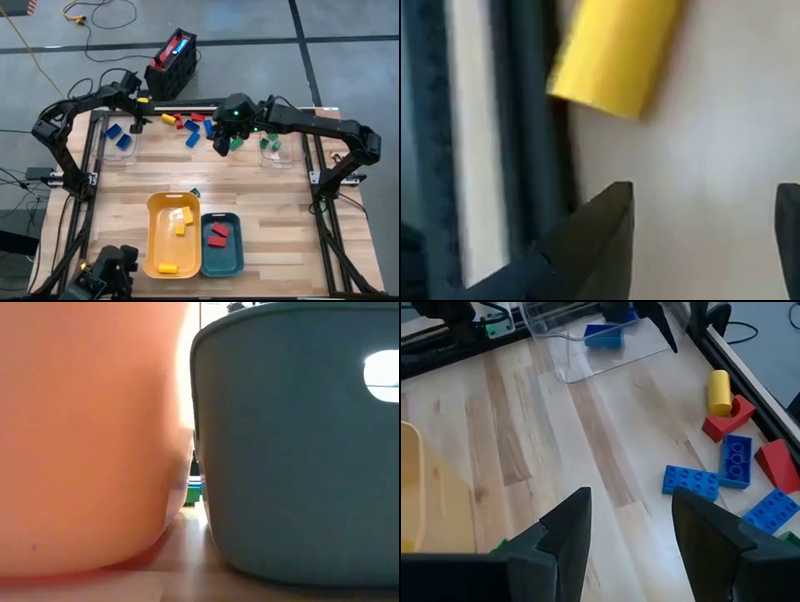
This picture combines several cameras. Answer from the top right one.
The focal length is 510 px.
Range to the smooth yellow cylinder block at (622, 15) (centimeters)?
15.1
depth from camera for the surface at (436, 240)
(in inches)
20.6
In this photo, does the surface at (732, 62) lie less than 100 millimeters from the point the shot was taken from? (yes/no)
No.
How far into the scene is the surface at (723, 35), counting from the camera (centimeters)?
16.7
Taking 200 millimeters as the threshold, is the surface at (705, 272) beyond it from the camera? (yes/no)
No.
